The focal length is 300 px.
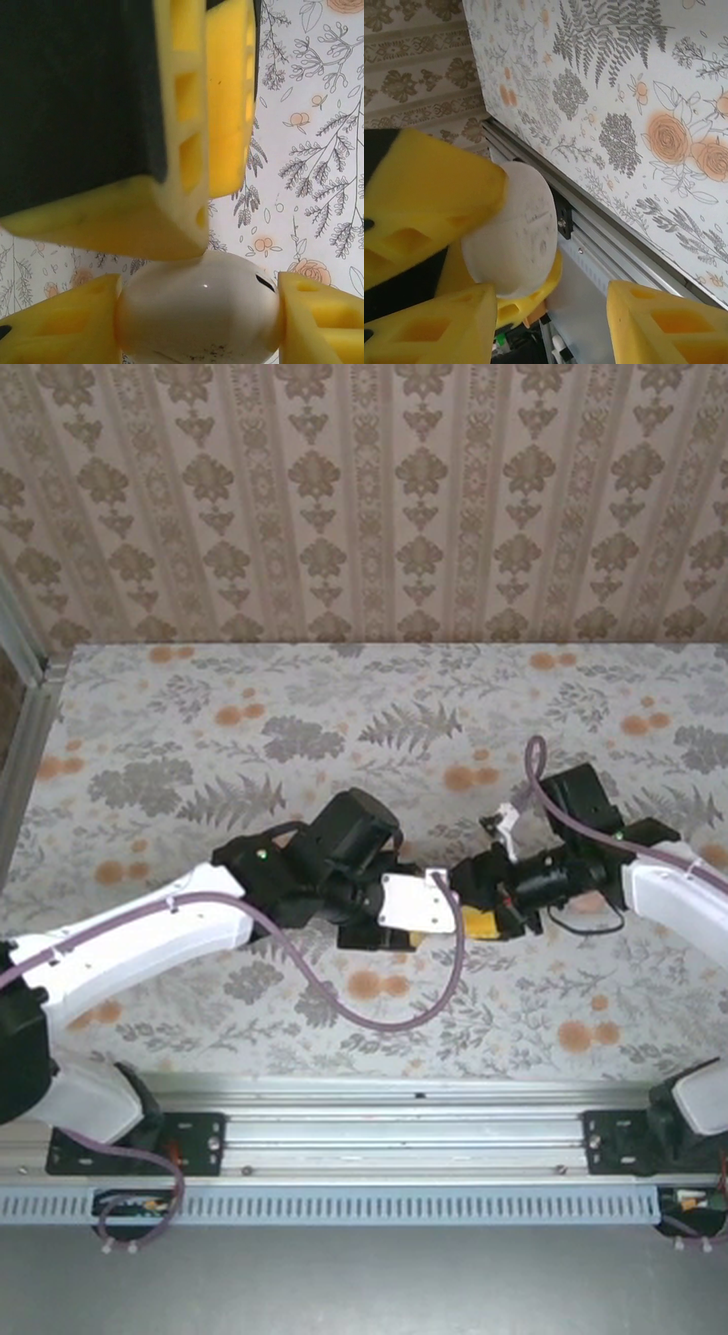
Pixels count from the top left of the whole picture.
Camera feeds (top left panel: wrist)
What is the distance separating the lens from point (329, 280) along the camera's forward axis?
20.2 centimetres

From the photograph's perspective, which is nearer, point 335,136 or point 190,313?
point 190,313

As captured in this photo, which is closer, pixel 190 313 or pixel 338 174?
pixel 190 313

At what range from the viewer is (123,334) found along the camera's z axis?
0.075 m

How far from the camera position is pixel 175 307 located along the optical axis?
0.070 metres

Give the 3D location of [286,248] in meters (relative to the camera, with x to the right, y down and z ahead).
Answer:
(0.077, 0.049, 0.215)

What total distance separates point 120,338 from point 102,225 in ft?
0.141

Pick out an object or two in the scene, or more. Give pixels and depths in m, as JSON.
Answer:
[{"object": "white rounded charging case", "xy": [199, 312], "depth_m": 0.069}]

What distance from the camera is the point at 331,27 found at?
222 mm

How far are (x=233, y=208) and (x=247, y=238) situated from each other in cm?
2.6

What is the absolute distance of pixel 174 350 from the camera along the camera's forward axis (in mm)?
71

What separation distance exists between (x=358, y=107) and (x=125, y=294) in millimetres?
210

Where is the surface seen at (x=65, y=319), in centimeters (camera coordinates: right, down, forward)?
(-2.7, 3.2, 7.0)

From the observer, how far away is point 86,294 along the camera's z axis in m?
0.078

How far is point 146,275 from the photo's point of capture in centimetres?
7.9

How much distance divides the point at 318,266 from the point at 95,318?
184mm

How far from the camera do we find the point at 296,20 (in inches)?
9.15

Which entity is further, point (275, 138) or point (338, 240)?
point (275, 138)
